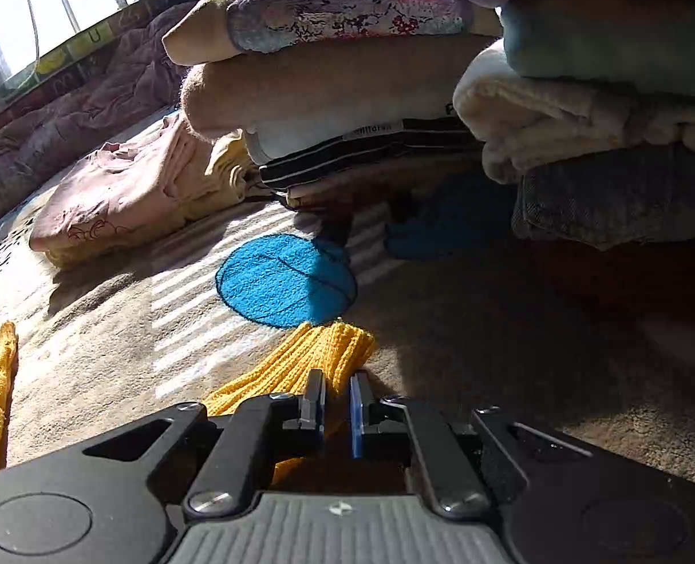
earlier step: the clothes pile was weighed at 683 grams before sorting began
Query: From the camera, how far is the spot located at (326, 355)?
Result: 6.0 inches
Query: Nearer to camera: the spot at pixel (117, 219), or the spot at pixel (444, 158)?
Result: The spot at pixel (444, 158)
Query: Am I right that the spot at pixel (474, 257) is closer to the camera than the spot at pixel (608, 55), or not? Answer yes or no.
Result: No
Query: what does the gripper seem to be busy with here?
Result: it seems to be handling a yellow ribbed piece of fabric, maybe to fold or sort laundry.
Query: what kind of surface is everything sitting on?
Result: it's all on a soft, fuzzy blanket with a printed pattern.
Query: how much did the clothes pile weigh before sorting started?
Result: it weighed 683 grams.
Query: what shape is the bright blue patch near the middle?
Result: it's roughly a round oval.
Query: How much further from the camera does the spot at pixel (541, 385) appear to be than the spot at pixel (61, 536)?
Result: 4.5 inches
